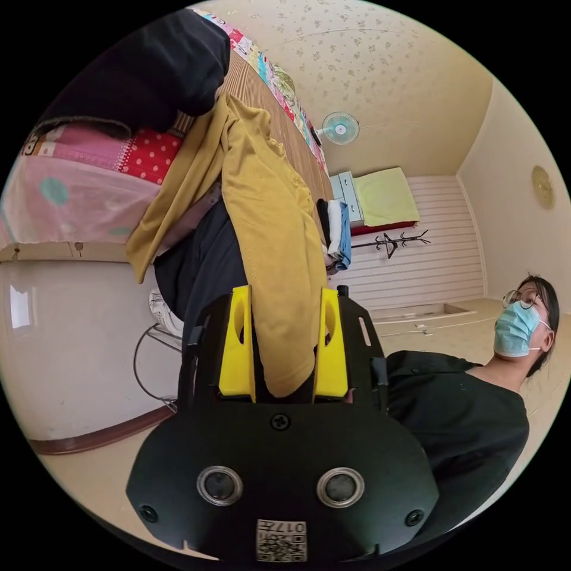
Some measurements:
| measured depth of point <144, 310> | 0.64 m |
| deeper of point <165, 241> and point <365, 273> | Point <365, 273> |
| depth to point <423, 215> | 2.26 m |
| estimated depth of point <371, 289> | 2.81 m |
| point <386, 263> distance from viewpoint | 2.64 m |
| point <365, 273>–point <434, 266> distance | 1.32 m |
